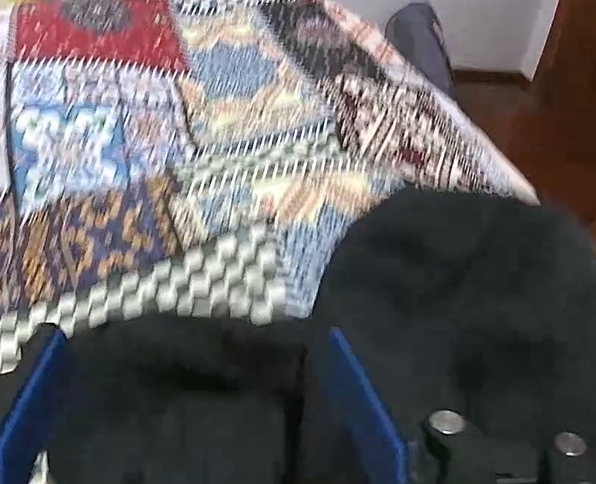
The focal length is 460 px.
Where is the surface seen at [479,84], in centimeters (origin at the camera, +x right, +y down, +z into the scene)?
(89.5, -71.4, 196.4)

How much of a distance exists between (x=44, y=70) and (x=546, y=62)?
221.5cm

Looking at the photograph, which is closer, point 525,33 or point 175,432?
point 175,432

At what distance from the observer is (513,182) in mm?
628

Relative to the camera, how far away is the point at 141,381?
25.7 centimetres

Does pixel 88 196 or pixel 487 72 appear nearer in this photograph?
pixel 88 196

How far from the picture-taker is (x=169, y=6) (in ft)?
2.10

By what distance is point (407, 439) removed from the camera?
79 mm

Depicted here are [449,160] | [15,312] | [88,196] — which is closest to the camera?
[15,312]

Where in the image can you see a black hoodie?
[459, 300]

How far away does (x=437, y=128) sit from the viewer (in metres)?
0.63

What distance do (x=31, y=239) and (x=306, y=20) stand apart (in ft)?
1.80

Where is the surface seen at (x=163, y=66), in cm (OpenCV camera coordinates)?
(-17.5, -23.7, 56.2)

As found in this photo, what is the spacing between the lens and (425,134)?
24.08 inches

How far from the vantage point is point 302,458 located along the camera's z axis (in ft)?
0.80

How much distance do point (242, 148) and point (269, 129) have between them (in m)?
0.04

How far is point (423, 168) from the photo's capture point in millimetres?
576

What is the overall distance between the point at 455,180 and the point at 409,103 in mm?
135
